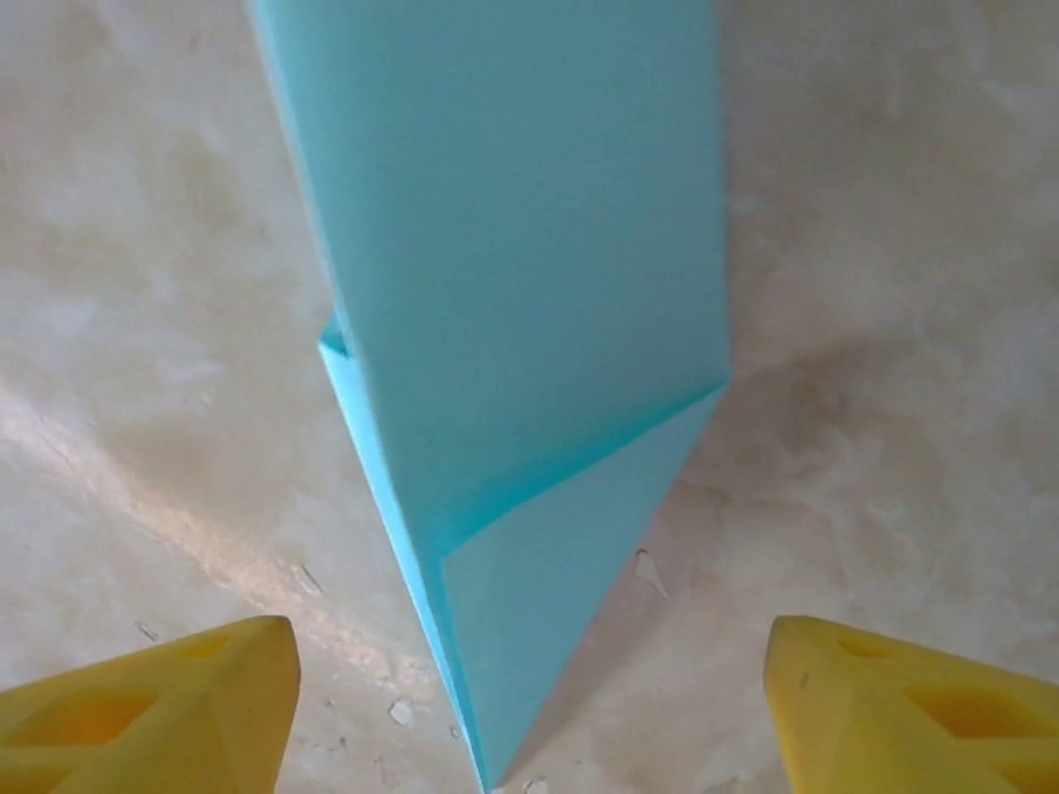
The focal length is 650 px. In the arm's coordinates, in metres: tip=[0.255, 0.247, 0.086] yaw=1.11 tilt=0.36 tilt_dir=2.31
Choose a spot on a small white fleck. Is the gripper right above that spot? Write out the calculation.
Small white fleck: at (646, 569)
Where the gripper would land: (489, 502)
Offset right in the image ≈ 0.044 m
Offset up in the image ≈ -0.022 m
Image right, in the arm's axes = (cos(yaw), sin(yaw)) = (cos(1.11), sin(1.11)) = (0.445, 0.896)
Image up, in the arm's axes = (-sin(yaw), cos(yaw)) = (-0.896, 0.445)
Move = offset right × image right + offset up × image up = 0.044 × (0.445, 0.896) + (-0.022) × (-0.896, 0.445) = (0.039, 0.030) m
Target = tip + move = (0.255, 0.247) + (0.039, 0.030) = (0.294, 0.277) m
Distance to move = √(0.039² + 0.030²) = 0.049 m
Lined up (within 0.02 m)? 0.049 ≥ 0.02, so no
